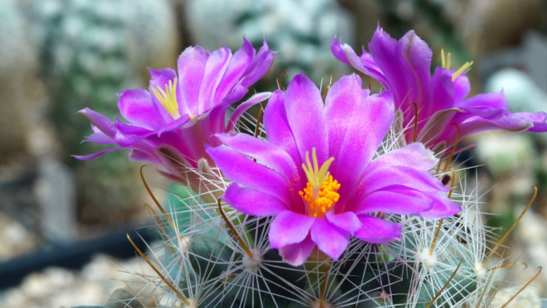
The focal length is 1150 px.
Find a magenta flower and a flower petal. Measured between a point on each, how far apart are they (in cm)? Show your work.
Magenta flower: pixel (329, 171), depth: about 14.1 cm
Flower petal: pixel (377, 230), depth: about 13.0 cm
Offset in the image plane: about 0.9 cm
Depth offset = 14.1 - 13.0 = 1.1 cm
Straight-line distance = sqrt(offset in the image plane^2 + depth offset^2) = sqrt(0.9^2 + 1.1^2) = 1.4 cm
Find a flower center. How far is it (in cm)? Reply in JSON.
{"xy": [319, 187], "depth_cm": 13.4}
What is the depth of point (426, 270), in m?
0.146
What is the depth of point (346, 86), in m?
0.140
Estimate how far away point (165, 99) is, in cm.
14.7
